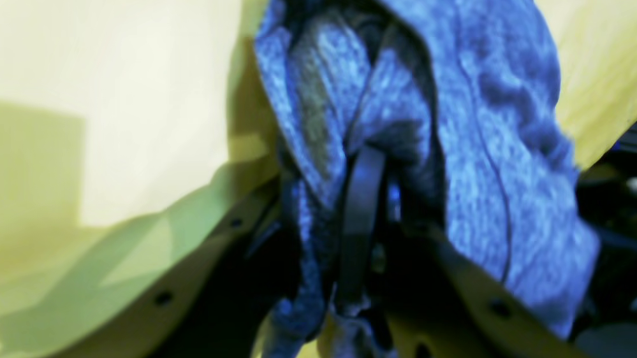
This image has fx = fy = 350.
Q: Where along the depth axis is the spot at <80, 272>, counting from the camera? Reply in plain English.
A: About 10.4 cm.
Q: Say the depth of the spot at <205, 185>. Reply in plain English.
A: About 11.7 cm.
Q: Estimate depth: the spot at <189, 278>. Reply in plain English.
A: It's roughly 6.8 cm from the lens.
Q: Distance of the spot at <205, 112> from the lens? Reply in plain English.
A: Approximately 10.9 cm.
Q: For the log: distance between the spot at <205, 112> and the spot at <80, 272>? Reply in plain English.
A: roughly 6.0 cm
